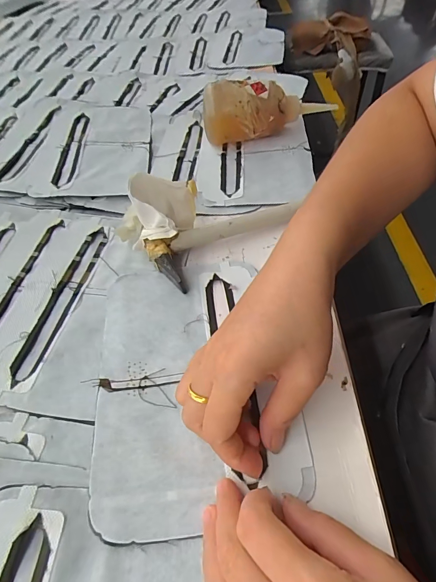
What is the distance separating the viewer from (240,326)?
19.5 cm

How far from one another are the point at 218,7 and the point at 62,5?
38.4 centimetres

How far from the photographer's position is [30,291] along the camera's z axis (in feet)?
1.009

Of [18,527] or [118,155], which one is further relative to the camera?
[118,155]

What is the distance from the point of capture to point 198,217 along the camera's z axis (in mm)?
363

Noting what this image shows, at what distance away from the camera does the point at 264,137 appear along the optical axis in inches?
17.03

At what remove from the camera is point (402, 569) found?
155 millimetres

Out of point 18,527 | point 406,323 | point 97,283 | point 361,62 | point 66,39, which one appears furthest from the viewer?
point 361,62

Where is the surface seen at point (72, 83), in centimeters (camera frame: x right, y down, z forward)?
(-24.0, -34.3, 58.7)

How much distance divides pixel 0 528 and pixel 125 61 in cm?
69.6

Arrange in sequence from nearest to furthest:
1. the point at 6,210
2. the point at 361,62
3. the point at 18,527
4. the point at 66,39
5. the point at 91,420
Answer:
the point at 18,527 → the point at 91,420 → the point at 6,210 → the point at 66,39 → the point at 361,62

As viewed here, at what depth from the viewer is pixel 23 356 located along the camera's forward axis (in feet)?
0.881

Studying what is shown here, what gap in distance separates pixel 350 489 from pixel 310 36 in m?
1.261

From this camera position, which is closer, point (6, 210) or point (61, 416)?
point (61, 416)

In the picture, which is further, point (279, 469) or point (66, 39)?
point (66, 39)

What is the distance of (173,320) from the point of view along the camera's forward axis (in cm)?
28.3

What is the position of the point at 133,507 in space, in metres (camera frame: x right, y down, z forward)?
(-0.047, 0.122, 0.200)

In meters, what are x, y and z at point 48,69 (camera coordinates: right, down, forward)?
(-0.296, -0.386, 0.621)

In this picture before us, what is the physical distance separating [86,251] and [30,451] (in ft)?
0.592

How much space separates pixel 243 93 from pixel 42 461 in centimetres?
39.3

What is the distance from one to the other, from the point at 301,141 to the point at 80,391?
0.368 metres

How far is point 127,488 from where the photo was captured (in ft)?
0.676

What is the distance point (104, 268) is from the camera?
32.1 centimetres
